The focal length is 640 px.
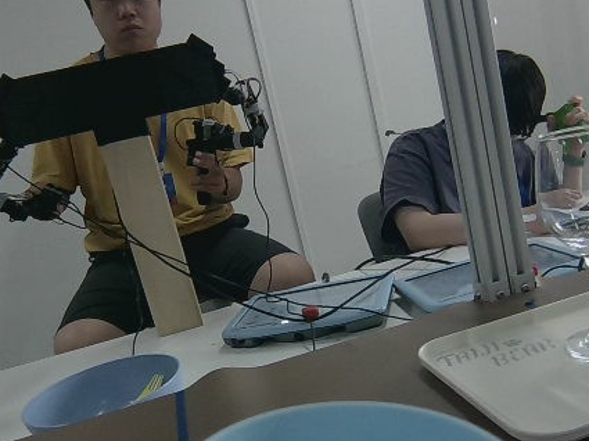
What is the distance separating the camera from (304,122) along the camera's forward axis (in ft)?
8.535

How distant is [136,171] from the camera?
1051 mm

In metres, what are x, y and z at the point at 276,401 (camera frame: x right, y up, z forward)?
(-0.018, -0.178, 0.625)

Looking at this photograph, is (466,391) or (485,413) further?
(466,391)

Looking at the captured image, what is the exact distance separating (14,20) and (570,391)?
2.384 m

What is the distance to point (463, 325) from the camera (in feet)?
2.194

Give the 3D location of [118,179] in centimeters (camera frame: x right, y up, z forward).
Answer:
(-28.4, 6.5, 104.9)

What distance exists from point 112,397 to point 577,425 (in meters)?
0.629

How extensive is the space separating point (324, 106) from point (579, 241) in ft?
7.103

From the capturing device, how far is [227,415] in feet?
2.061

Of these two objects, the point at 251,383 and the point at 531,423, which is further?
the point at 251,383

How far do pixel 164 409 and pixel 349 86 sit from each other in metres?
2.108

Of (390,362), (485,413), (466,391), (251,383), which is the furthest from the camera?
(251,383)

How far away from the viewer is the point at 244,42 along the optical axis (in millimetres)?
2537

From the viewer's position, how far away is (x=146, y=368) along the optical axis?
89.5 centimetres

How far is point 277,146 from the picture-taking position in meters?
2.592

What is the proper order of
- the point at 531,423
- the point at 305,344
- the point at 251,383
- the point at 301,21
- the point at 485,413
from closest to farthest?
the point at 531,423 < the point at 485,413 < the point at 251,383 < the point at 305,344 < the point at 301,21

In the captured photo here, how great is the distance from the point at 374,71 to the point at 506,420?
231.0 cm

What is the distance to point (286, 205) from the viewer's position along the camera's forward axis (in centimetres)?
262.3

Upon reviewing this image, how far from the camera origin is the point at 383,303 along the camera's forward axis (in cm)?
96.4

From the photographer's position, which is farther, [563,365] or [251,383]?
[251,383]

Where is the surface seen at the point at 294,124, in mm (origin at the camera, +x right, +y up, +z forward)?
(0, 382, 2595)

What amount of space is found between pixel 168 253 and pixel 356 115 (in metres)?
1.709
